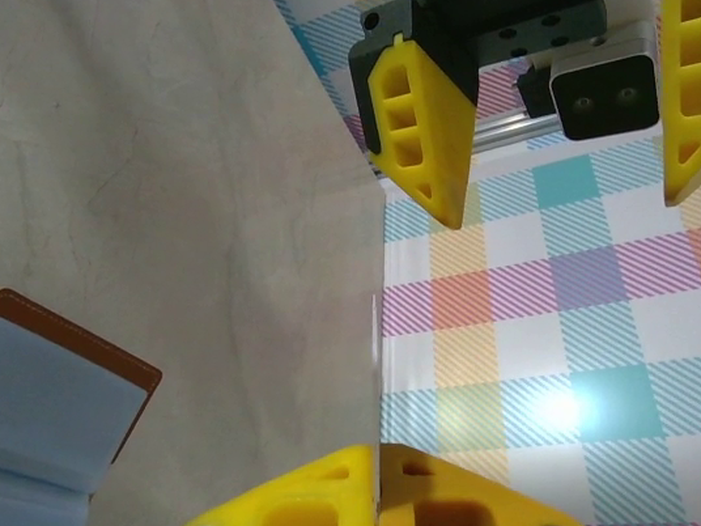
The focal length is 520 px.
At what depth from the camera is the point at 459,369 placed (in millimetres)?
691

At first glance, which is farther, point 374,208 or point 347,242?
point 374,208

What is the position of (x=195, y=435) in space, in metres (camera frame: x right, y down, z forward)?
(-0.112, 0.125, 0.372)

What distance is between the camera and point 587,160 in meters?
0.790

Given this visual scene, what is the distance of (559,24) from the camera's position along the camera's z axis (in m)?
0.184

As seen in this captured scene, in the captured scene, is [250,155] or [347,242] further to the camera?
[347,242]

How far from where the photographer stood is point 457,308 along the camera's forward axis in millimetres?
742

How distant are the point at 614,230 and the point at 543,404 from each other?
0.271 metres

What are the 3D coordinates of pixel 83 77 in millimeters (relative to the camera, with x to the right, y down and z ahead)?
(-176, -122, 348)

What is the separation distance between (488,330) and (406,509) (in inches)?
26.28

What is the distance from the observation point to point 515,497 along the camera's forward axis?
69 millimetres

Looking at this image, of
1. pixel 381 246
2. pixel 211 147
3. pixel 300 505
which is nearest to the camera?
pixel 300 505

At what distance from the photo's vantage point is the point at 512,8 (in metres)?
0.184

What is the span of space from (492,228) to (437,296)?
14.0cm

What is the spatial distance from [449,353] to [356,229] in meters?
0.222

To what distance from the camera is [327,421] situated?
0.558 meters

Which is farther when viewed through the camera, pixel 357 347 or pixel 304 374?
pixel 357 347

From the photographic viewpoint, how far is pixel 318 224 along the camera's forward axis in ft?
2.091

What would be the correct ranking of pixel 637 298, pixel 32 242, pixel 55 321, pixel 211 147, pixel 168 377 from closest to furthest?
pixel 55 321 < pixel 32 242 < pixel 168 377 < pixel 211 147 < pixel 637 298

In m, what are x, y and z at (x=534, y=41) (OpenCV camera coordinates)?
(0.070, -0.084, 0.194)

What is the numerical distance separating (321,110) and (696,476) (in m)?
0.630

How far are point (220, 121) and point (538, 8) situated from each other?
0.361 m

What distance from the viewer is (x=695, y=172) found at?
5.36 inches
